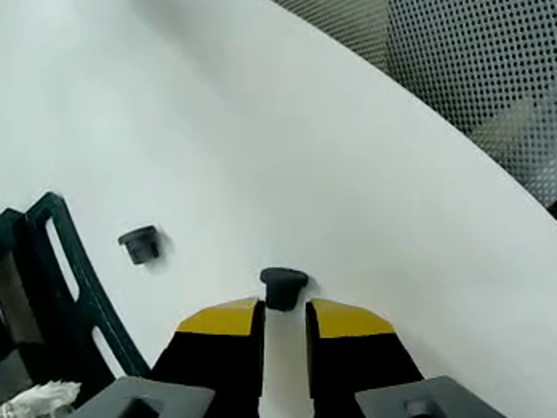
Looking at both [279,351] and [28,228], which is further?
[28,228]

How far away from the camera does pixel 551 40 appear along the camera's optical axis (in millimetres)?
107

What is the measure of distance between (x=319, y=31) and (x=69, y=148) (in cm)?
18.0

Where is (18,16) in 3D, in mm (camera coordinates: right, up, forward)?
(-343, 232, 288)

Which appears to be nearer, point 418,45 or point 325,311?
point 325,311

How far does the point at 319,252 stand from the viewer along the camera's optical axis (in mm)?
146

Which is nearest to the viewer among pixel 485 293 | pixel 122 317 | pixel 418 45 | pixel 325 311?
pixel 325 311

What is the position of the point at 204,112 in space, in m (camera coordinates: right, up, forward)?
(-0.042, 0.053, 0.180)

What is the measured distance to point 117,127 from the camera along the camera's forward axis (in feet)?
0.613

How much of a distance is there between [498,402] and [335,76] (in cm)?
18.9

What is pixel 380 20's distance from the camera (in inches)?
7.06

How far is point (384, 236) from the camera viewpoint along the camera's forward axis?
143 millimetres

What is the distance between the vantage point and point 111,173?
17.5 centimetres

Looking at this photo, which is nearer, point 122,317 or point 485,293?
point 485,293

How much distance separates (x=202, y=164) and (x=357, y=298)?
10.0cm

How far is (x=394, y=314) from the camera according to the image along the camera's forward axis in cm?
13.1

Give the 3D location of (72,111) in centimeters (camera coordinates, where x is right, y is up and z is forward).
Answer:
(-14.6, 6.4, 20.0)

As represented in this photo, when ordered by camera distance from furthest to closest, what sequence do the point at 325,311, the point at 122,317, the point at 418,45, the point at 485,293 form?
1. the point at 418,45
2. the point at 122,317
3. the point at 485,293
4. the point at 325,311

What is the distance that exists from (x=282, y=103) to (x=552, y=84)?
0.145 m

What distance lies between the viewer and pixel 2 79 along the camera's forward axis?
9.38 inches

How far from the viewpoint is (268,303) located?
0.135 m

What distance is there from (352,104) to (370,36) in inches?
2.43

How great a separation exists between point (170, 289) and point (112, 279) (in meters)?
0.033
